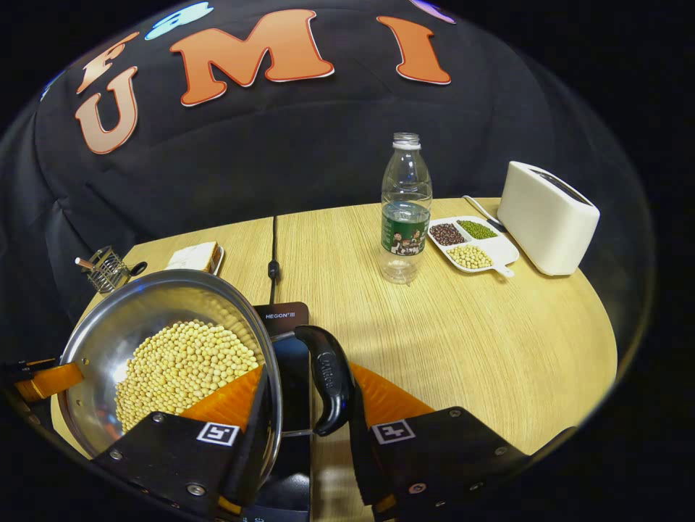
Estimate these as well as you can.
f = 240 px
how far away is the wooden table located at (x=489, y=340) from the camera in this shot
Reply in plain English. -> 10 inches.
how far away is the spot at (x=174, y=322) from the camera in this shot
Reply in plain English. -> 8 inches.
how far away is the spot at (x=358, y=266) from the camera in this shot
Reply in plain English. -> 15 inches.
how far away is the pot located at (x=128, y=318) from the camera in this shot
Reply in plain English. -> 6 inches.
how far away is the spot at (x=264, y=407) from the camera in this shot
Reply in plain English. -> 3 inches.
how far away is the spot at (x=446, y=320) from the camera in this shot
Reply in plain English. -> 11 inches.
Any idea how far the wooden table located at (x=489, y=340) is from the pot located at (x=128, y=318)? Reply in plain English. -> Just about 17 inches.
